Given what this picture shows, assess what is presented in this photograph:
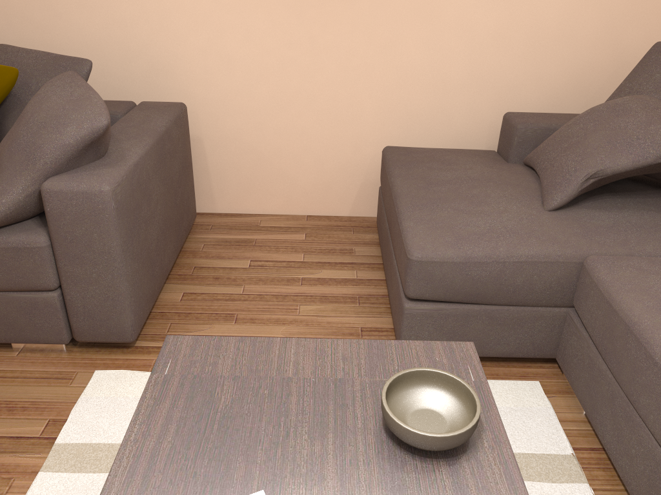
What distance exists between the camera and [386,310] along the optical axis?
2.73 meters

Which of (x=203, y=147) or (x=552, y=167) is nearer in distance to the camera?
(x=552, y=167)

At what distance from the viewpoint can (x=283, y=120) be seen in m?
3.38

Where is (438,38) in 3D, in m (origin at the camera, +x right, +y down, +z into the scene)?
(0.60, -1.16, 3.16)

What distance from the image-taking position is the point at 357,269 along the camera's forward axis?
10.0 feet

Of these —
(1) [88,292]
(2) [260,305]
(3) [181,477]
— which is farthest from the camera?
(2) [260,305]

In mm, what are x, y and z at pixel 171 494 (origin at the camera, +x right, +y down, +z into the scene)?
(-315, 489, 1133)

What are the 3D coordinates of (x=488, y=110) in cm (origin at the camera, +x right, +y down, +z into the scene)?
(92, -80, 335)

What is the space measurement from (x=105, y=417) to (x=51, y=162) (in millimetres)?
934

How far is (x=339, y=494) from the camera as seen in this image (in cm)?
114

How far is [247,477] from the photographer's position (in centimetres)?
117

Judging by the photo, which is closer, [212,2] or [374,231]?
[212,2]

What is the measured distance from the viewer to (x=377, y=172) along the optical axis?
11.6ft

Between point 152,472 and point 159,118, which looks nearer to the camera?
point 152,472

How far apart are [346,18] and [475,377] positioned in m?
2.30

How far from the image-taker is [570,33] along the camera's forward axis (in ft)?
10.3

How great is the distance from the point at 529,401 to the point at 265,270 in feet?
4.80

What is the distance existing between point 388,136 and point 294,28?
821 millimetres

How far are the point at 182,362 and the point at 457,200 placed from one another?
1424mm

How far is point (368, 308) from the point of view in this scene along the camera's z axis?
2739 mm

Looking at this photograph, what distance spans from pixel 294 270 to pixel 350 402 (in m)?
1.70

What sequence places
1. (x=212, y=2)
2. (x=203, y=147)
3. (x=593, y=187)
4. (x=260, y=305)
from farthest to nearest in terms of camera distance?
(x=203, y=147)
(x=212, y=2)
(x=260, y=305)
(x=593, y=187)

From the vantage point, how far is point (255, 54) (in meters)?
3.20
